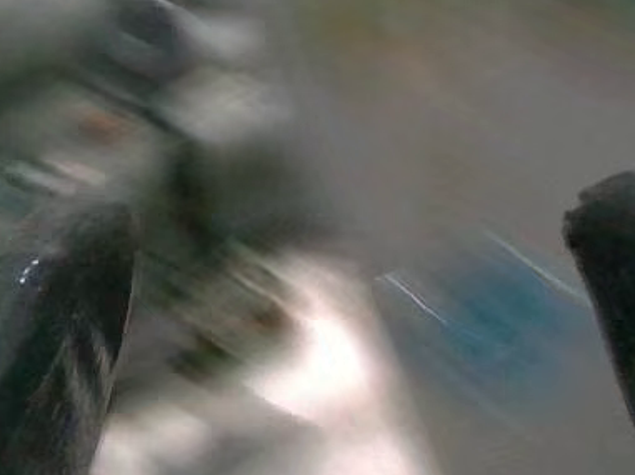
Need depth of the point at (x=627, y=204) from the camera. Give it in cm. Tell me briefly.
Looking through the camera, the point at (x=627, y=204) is about 8.4 cm away.
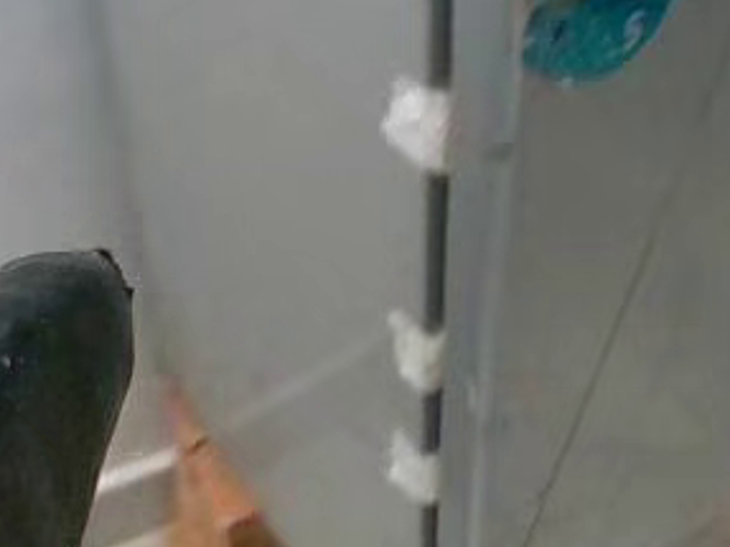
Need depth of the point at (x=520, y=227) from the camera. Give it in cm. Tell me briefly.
Looking through the camera, the point at (x=520, y=227) is about 43.8 cm away.
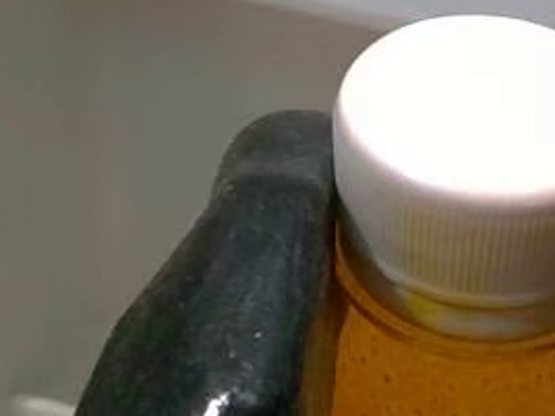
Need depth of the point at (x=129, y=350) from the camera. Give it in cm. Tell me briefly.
Looking through the camera, the point at (x=129, y=350) is about 6.4 cm away.
